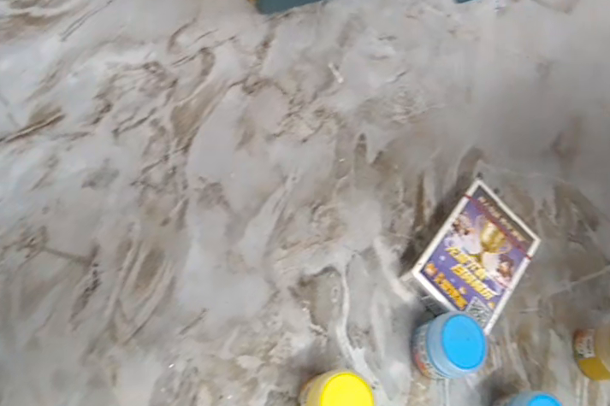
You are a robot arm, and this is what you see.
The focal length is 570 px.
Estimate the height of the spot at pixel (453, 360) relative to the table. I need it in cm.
About 3 cm.
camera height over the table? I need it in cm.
About 32 cm.
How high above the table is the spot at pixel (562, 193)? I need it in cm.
About 0 cm.
